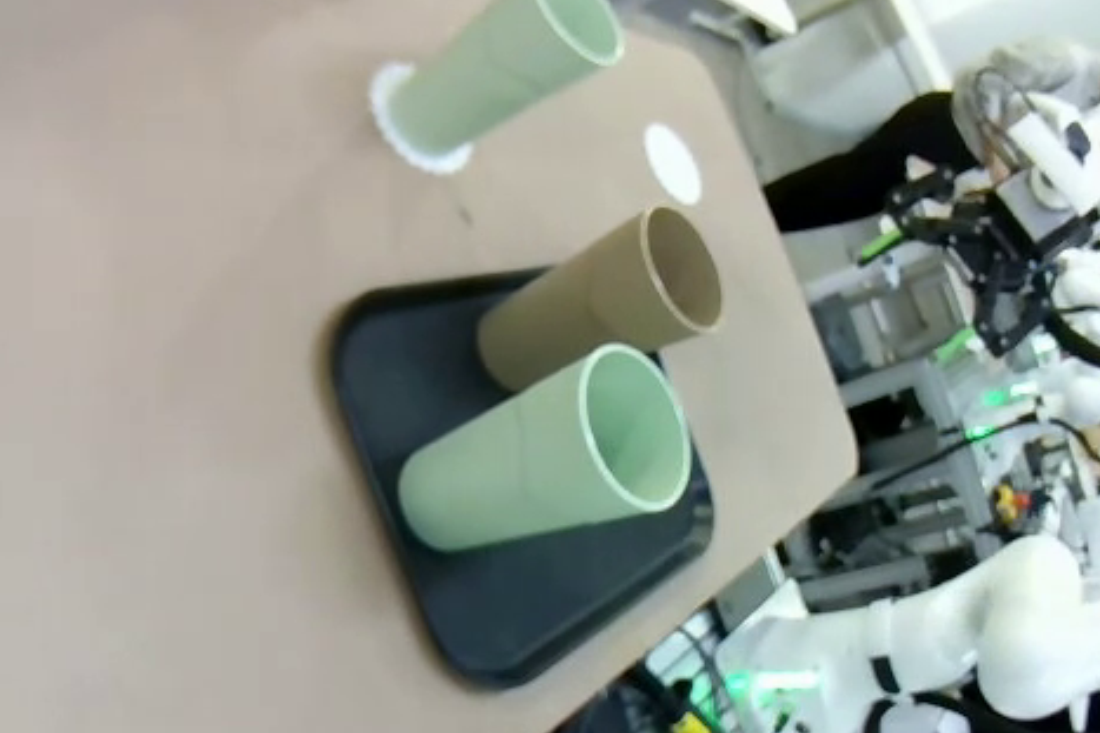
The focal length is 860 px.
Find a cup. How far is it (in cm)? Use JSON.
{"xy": [644, 286], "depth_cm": 49.5}
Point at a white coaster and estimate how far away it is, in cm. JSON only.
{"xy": [439, 163], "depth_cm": 59.7}
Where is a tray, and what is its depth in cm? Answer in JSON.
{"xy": [507, 609], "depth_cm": 54.9}
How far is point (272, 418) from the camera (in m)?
0.442
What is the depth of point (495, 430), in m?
0.438
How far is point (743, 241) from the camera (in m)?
0.977
